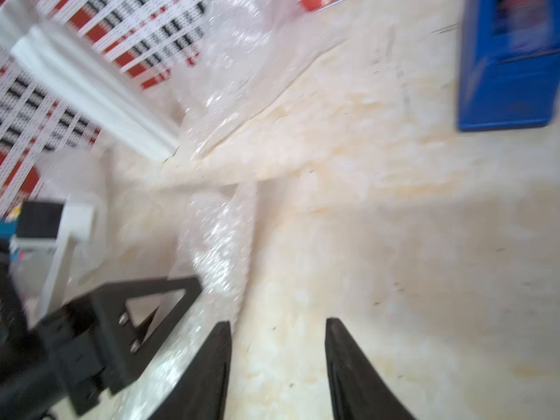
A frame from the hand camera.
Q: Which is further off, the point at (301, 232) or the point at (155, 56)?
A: point at (155, 56)
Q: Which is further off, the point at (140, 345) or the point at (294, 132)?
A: point at (294, 132)
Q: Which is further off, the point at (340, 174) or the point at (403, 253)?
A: point at (340, 174)
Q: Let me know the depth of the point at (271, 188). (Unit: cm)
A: 30.1
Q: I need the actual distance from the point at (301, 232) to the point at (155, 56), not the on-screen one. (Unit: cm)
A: 60.1
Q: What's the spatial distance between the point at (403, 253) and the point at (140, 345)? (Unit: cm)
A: 22.3
